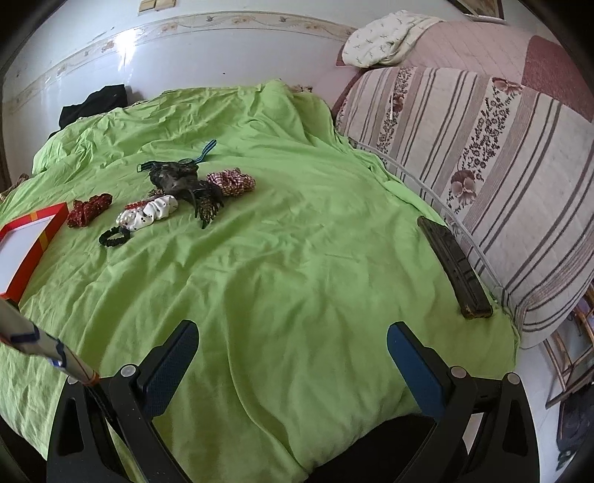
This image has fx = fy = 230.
The spot at (316, 78) appears at a camera distance of 76.4 cm.
The spot at (462, 338) appears at a camera distance of 17.3 cm.
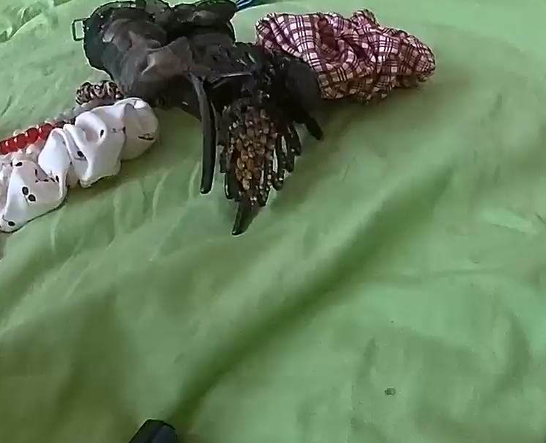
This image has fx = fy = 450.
The spot at (61, 305) appears at a camera distance of 11.8 cm.
The spot at (392, 23) appears at a camera distance of 28.9 cm.
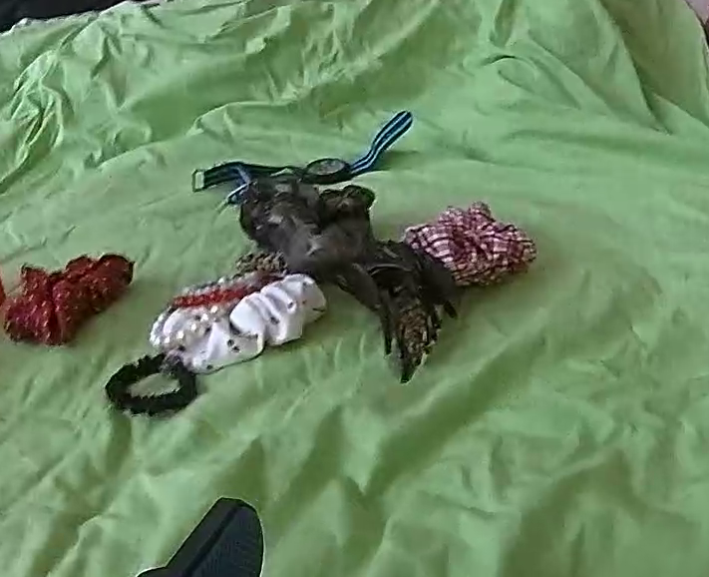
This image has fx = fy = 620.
The spot at (267, 222) appears at a camera distance of 39.5 cm.
The spot at (517, 70) appears at a camera distance of 55.6 cm.
